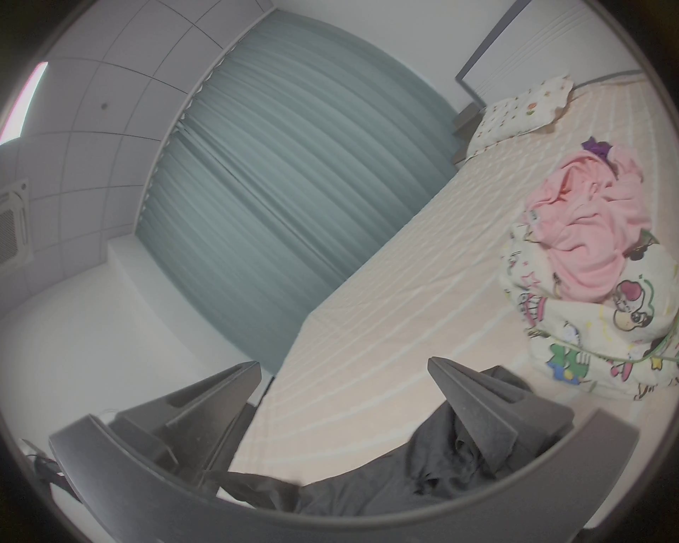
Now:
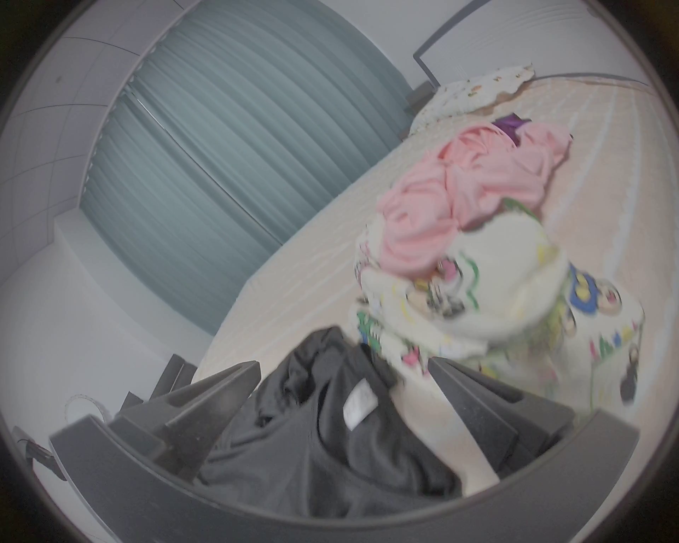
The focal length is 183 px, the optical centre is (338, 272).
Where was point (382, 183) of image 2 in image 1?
[466, 210]
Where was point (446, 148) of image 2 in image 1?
[566, 179]
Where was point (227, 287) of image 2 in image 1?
[285, 319]
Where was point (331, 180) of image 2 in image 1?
[390, 211]
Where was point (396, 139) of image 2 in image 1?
[448, 163]
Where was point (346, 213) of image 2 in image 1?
[434, 243]
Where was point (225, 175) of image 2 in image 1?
[285, 210]
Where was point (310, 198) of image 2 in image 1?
[370, 230]
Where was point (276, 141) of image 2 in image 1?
[333, 176]
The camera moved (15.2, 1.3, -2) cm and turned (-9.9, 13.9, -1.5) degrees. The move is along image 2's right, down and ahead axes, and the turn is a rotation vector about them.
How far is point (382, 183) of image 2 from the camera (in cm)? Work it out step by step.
Match in image 1: (466, 210)
Lens distortion: too large to triangulate
Depth by eye: about 58.9 cm
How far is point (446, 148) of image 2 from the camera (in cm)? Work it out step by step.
Match in image 1: (566, 179)
Lens distortion: too large to triangulate
Depth by eye: about 20.4 cm
